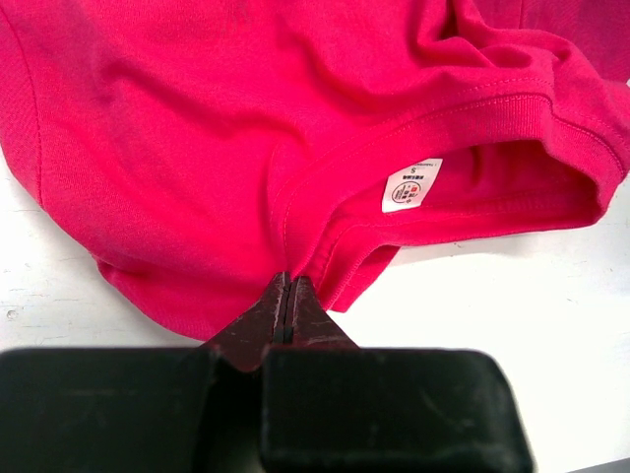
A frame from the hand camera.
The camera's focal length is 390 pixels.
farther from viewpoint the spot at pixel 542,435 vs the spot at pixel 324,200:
the spot at pixel 542,435
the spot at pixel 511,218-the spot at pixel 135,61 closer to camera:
the spot at pixel 135,61
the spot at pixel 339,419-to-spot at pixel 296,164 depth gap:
14.6 cm
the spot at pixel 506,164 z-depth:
19.7 cm
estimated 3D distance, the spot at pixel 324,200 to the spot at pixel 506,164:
10.0 cm
